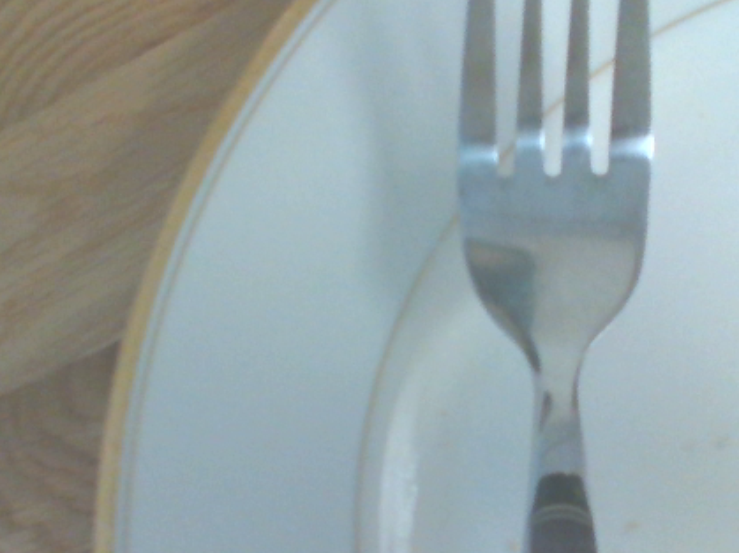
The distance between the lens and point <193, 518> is 0.176 metres.
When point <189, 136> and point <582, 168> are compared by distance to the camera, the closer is point <582, 168>.
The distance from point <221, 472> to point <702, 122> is 0.097 metres.
